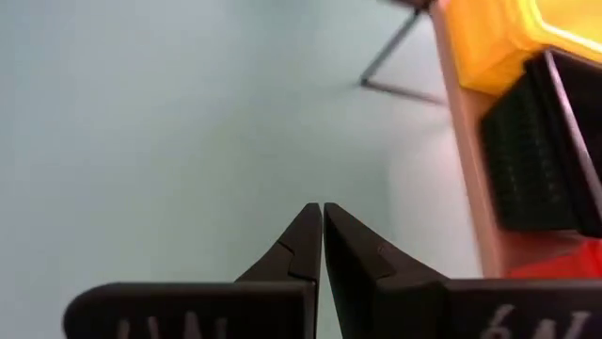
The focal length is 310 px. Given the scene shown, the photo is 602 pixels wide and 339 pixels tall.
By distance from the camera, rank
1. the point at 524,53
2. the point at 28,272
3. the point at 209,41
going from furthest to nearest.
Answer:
the point at 209,41, the point at 28,272, the point at 524,53

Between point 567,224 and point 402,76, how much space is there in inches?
12.04

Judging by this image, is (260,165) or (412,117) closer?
(260,165)

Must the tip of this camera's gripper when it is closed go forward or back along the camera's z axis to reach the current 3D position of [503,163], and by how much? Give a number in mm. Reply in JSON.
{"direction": "forward", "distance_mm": 87}

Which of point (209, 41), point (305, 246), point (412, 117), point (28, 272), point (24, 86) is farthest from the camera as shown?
point (412, 117)

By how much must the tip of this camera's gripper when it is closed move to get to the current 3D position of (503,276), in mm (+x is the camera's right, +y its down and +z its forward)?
(114, 49, 77)

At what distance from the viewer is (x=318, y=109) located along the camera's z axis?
0.359 m

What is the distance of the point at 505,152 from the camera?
196 millimetres

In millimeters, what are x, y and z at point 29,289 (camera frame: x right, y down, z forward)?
(-202, 91, 226)

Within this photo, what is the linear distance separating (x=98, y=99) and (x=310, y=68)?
9.02 inches

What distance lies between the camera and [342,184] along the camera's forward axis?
0.339m

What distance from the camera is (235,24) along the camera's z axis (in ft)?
1.179

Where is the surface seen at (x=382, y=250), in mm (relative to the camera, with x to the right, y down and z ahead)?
(19, 19, 70)

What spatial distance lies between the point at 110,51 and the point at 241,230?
22.1 cm

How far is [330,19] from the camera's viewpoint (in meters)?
0.410

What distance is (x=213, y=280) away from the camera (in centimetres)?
26.8

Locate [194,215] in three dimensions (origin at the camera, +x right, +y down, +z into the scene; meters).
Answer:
(-0.098, 0.044, 0.279)

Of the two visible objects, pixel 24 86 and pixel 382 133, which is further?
pixel 382 133

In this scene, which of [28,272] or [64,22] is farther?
[64,22]

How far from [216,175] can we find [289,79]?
0.144 m

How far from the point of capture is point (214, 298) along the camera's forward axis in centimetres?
3.4

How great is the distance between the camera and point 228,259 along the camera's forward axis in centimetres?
27.7

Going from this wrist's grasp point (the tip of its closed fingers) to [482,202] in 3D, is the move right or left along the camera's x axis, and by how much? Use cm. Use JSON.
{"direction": "right", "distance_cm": 10.9}

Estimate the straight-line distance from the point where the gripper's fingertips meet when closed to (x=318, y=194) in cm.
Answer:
21.7

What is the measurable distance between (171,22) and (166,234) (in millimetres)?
229

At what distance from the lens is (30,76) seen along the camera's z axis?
0.271m

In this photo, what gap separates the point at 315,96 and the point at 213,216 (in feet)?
0.595
